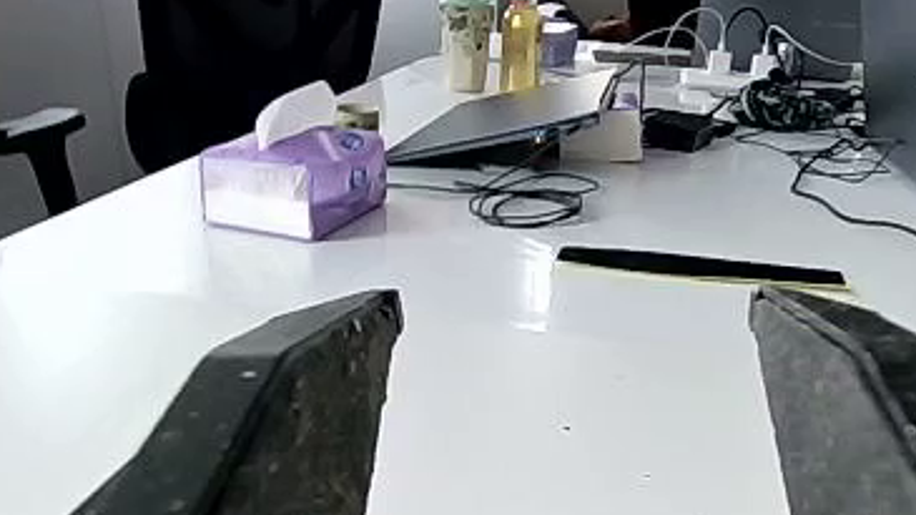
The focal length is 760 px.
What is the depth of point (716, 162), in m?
0.88
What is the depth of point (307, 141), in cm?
61.5
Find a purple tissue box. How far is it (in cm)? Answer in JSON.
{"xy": [297, 187], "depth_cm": 57.0}
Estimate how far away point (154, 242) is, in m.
0.56
